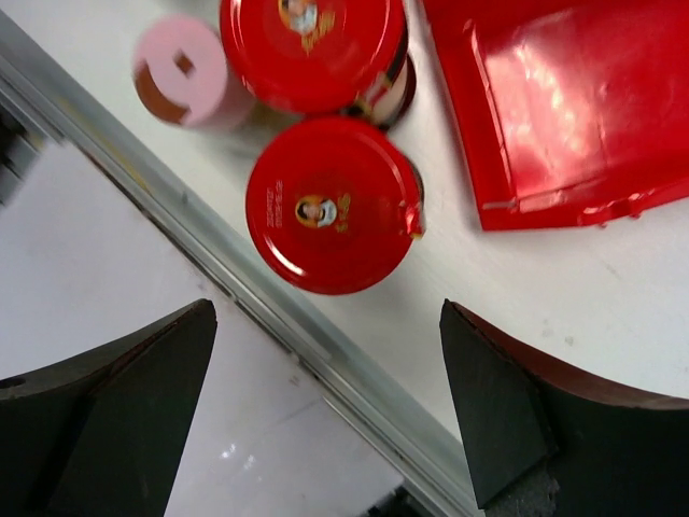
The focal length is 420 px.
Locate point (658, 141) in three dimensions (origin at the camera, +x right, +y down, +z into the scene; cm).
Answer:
(18.3, -7.2, 24.3)

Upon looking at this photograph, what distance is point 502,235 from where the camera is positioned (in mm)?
274

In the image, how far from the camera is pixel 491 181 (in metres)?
0.233

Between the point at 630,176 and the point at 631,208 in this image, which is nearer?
the point at 631,208

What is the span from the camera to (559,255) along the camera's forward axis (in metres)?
0.269

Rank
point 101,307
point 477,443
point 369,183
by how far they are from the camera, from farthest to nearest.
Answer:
point 101,307
point 369,183
point 477,443

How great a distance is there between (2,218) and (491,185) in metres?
0.383

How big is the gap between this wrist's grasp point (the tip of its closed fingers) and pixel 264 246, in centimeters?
3.7

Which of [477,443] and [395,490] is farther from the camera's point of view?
[395,490]

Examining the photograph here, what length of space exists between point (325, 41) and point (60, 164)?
28.1 cm

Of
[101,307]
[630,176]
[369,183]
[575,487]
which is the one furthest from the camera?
[101,307]

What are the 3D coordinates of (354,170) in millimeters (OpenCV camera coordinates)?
(4, -34, 150)

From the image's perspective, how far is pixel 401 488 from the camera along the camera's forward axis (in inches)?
12.67

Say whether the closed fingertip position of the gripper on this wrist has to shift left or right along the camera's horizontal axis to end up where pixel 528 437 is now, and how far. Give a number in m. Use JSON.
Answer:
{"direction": "right", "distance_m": 0.042}

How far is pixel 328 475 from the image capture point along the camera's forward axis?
330 millimetres

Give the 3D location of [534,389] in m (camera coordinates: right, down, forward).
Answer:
(0.036, 0.023, 0.079)

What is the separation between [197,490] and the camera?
360mm

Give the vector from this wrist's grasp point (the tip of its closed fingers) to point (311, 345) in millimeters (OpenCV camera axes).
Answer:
(-19, 44, 169)

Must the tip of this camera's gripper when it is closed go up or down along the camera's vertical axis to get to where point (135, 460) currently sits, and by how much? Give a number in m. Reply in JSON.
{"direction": "down", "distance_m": 0.027}

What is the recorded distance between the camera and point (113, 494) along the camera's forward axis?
84 mm

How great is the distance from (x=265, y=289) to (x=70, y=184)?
175 millimetres

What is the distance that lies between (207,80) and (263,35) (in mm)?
47

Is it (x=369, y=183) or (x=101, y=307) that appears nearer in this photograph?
(x=369, y=183)

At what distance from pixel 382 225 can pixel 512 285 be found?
163 millimetres

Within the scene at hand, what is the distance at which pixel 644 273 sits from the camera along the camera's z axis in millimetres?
261

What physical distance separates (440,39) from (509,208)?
0.327 ft

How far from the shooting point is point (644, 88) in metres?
0.239
